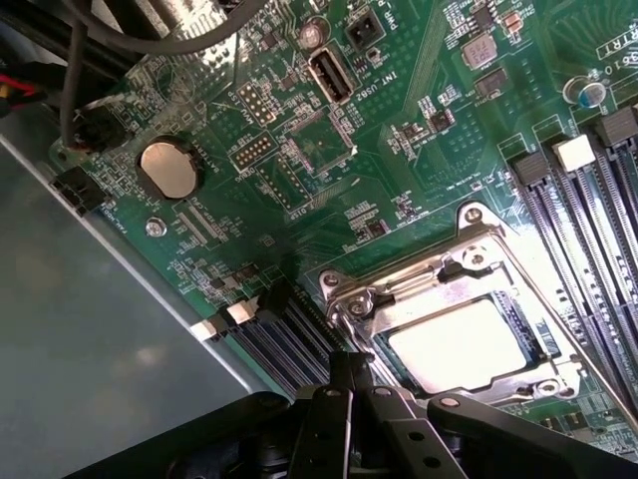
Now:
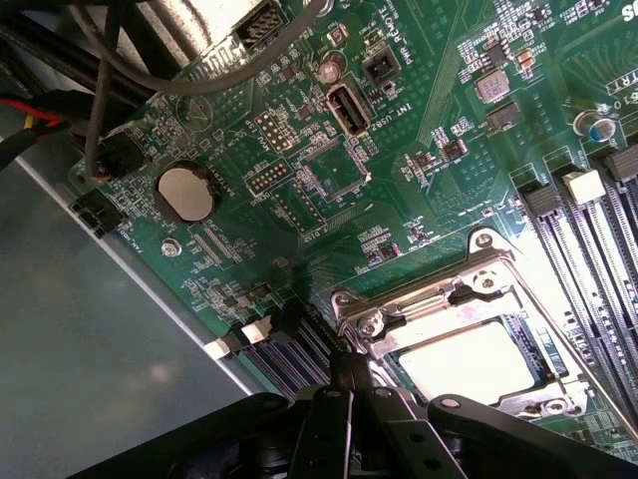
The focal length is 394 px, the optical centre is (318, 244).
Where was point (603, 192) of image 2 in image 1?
[593, 158]
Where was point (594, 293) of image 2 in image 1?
[586, 270]
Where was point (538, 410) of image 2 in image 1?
[531, 392]
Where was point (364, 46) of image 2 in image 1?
[347, 11]
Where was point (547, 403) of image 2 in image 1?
[539, 384]
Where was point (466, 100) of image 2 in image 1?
[452, 67]
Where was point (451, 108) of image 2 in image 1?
[437, 76]
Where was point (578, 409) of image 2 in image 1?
[571, 391]
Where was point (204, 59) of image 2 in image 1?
[185, 27]
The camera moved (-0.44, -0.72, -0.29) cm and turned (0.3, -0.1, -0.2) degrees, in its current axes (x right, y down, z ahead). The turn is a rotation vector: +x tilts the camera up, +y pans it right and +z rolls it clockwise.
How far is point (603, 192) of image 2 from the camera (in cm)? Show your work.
In image 1: (593, 158)
Lens distortion: small
Corrected for the turn = (593, 158) rotated by (-0.3, 0.1, 0.2) degrees = (594, 161)
Parallax in y = 161 − 192 = -31 px
Pixels from centre = 161 − 244 = -83 px
Depth = (focal length × move down − pixels from centre × move ahead) / parallax = (394 × (-0.72) − (-83) × (-0.29)) / (-31) = (-283.68 − 24.07) / (-31) = -307.75 / (-31) = 9.9 cm
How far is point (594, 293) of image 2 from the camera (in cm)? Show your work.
In image 1: (586, 270)
Lens distortion: small
Corrected for the turn = (586, 270) rotated by (-0.3, 0.1, 0.2) degrees = (587, 273)
Parallax in y = 273 − 293 = -20 px
Pixels from centre = 273 − 244 = 29 px
Depth = (focal length × move down − pixels from centre × move ahead) / parallax = (394 × (-0.72) − 29 × (-0.29)) / (-20) = (-283.68 − (-8.41)) / (-20) = -275.27 / (-20) = 13.8 cm
